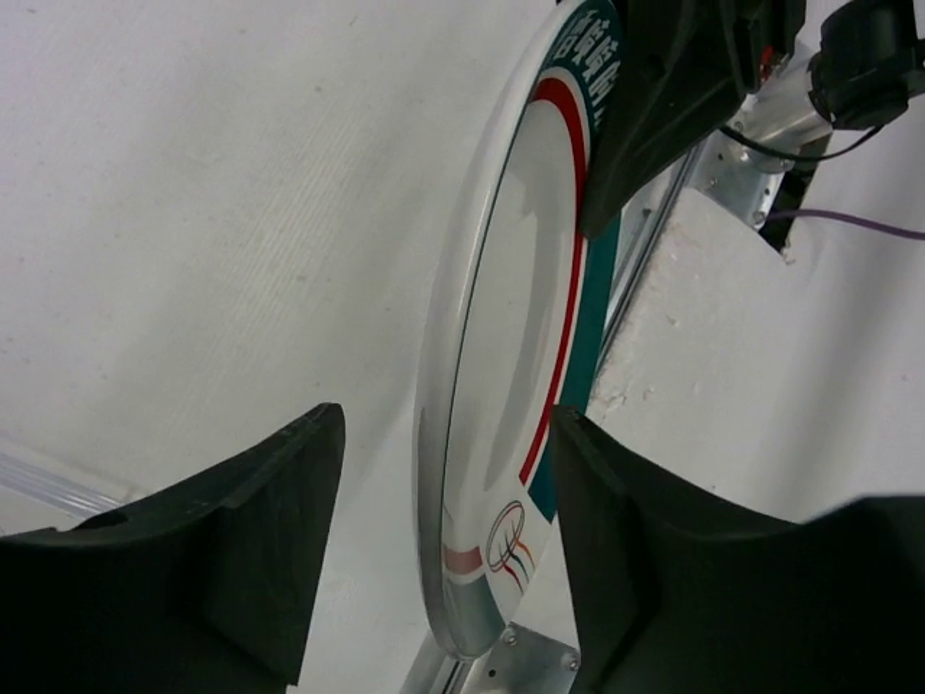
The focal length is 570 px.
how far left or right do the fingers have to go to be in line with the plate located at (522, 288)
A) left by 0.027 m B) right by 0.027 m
B

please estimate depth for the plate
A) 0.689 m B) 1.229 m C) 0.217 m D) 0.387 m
C

